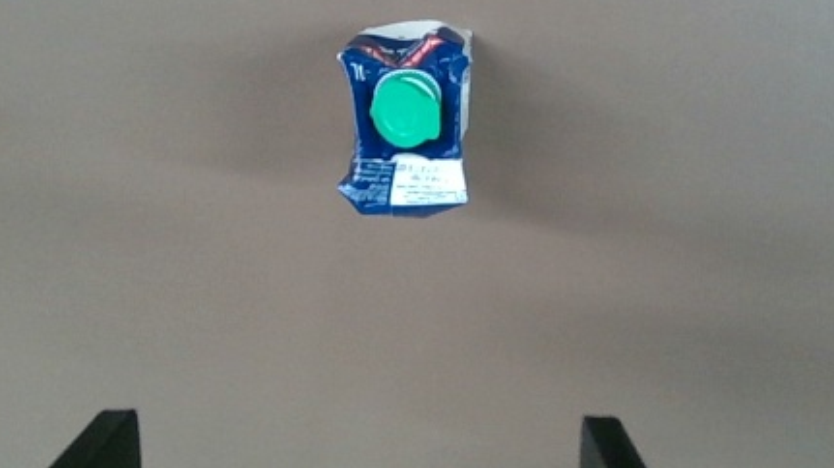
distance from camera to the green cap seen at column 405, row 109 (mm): 329
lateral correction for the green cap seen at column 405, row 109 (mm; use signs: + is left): -7
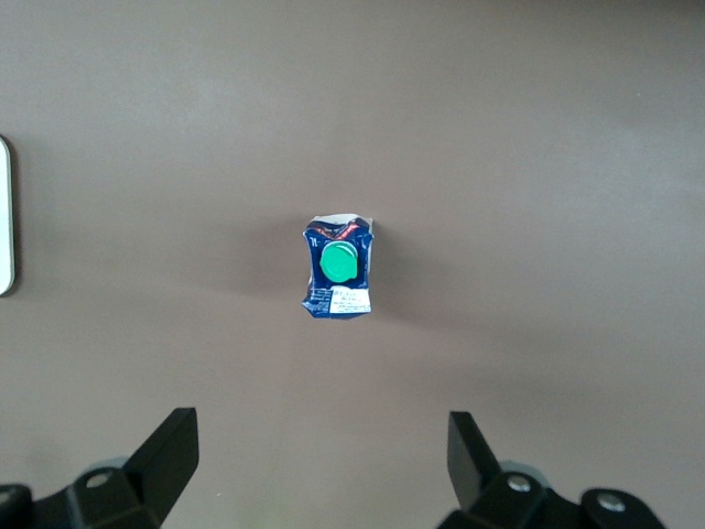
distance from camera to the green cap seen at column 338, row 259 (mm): 355
